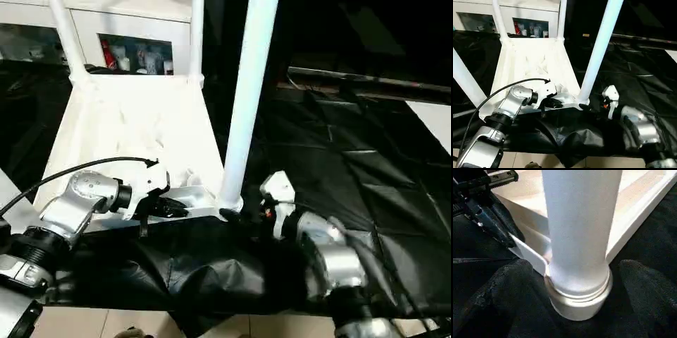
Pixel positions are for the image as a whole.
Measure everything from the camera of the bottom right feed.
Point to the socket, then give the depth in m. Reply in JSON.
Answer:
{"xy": [579, 304], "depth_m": 0.115}

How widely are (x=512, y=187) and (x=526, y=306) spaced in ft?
0.895

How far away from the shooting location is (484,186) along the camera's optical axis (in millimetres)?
189

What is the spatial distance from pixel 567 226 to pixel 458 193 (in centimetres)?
18.2

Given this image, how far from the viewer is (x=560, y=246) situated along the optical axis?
0.089m

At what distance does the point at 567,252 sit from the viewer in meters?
0.089

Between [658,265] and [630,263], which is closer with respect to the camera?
[630,263]

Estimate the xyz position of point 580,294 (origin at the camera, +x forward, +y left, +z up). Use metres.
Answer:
(0.111, -0.013, -0.032)

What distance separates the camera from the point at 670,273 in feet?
0.585

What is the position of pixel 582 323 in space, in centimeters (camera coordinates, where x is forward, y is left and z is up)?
(13.9, -1.7, -6.9)

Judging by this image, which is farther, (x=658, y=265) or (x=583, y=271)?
(x=658, y=265)

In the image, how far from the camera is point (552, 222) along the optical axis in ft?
0.271

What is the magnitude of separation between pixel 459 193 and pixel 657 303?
23.5cm

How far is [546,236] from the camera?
230 millimetres

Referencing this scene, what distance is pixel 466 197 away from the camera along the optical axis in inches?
7.02

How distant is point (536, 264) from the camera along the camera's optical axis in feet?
0.558

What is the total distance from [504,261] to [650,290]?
179 mm

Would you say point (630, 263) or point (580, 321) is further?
point (580, 321)
